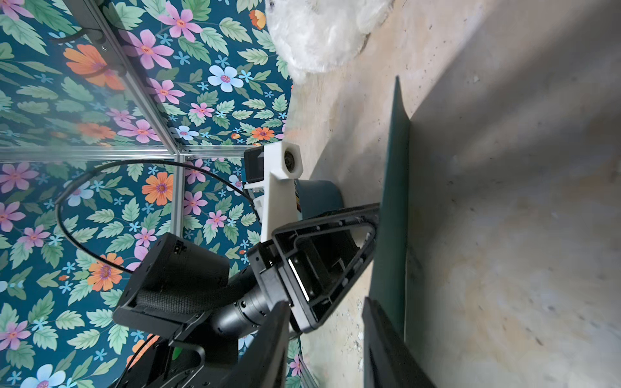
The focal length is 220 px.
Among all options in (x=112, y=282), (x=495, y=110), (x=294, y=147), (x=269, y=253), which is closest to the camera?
(x=495, y=110)

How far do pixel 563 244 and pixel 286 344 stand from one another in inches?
4.76

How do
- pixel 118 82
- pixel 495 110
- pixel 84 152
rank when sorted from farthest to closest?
1. pixel 84 152
2. pixel 118 82
3. pixel 495 110

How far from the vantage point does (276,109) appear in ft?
2.396

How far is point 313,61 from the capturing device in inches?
8.67

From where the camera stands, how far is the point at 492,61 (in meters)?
0.114

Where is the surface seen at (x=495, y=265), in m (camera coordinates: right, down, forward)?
(0.097, 0.039, 0.119)

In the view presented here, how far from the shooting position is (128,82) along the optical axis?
52.0 centimetres

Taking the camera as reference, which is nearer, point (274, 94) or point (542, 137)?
point (542, 137)

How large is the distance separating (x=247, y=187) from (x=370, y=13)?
17.7 centimetres

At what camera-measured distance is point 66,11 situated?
39.2cm

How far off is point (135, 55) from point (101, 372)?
2.555ft

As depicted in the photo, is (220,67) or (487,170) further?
(220,67)

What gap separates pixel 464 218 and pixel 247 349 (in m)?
0.134

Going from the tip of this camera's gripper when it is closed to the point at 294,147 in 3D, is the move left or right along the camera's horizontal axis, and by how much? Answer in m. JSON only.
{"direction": "left", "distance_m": 0.020}

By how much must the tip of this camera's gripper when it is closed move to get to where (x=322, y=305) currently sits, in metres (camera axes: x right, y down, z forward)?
(0.002, 0.016, 0.039)

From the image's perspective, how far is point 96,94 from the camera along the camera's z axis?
556mm

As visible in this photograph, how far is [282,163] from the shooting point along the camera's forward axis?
0.168 m

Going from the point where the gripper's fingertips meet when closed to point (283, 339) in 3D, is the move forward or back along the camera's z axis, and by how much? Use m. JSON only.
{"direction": "back", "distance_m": 0.019}

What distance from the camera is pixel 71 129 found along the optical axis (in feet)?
2.106

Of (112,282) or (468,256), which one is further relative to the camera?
(112,282)

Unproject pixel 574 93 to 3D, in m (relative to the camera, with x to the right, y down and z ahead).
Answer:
(0.102, -0.036, 0.086)

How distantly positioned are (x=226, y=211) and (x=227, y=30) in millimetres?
561

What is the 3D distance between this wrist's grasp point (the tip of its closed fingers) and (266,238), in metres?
0.085

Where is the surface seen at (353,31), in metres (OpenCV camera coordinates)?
(0.032, -0.138, 0.203)

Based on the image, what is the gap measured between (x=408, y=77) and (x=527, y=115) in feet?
0.301

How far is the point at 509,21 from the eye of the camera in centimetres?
10.5
